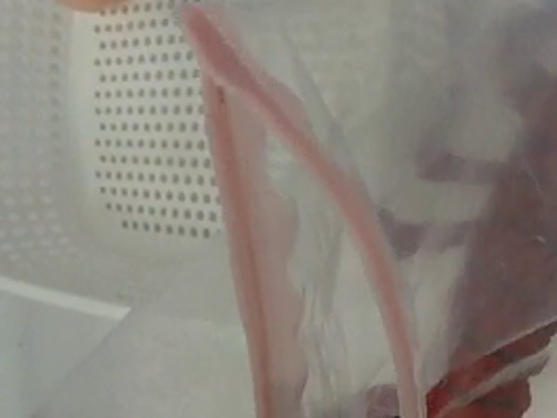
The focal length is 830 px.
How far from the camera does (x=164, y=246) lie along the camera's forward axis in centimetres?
55.8

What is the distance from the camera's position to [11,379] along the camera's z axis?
27.83 inches

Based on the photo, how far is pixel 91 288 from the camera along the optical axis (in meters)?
0.513

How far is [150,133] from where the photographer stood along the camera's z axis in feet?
1.862

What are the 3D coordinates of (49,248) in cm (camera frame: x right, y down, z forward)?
(-15.0, 2.9, 58.1)

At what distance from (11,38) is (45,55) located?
27mm

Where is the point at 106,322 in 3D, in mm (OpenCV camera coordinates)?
(-121, 82, 609)

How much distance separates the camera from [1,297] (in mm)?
713

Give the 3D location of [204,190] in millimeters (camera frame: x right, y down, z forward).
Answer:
(-44, -10, 529)

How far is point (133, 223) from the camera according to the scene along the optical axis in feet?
1.909

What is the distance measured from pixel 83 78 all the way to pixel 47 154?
0.058 m

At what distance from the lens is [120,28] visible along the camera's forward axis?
0.586 meters

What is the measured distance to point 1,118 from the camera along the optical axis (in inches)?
23.47

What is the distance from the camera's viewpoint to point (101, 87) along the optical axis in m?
0.604
